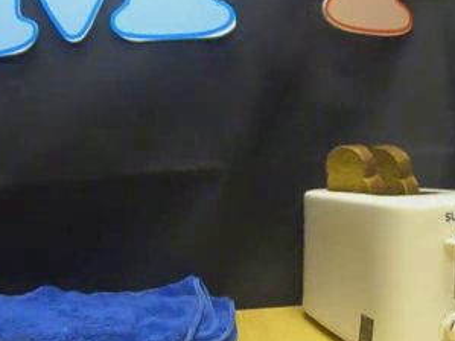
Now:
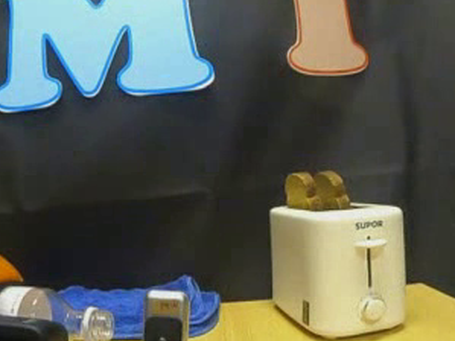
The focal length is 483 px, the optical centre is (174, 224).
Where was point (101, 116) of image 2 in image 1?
[87, 67]
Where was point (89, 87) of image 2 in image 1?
[73, 30]
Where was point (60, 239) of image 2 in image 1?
[28, 227]
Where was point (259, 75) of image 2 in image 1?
[286, 30]
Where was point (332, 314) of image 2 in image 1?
[406, 334]
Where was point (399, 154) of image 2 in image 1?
[448, 133]
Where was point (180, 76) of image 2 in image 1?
[192, 20]
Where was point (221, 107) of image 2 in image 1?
[240, 63]
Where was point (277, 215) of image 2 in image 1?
[317, 199]
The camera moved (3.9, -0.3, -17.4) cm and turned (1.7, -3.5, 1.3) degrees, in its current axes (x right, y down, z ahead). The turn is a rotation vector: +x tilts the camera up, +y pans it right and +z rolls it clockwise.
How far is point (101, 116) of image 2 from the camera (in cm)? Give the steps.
Same point in image 1: (87, 67)
Lens distortion: too large to triangulate
Depth by eye ≈ 73.4 cm
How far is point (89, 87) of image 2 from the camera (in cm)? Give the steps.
Same point in image 1: (73, 30)
Lens distortion: too large to triangulate
Depth by eye ≈ 72.8 cm
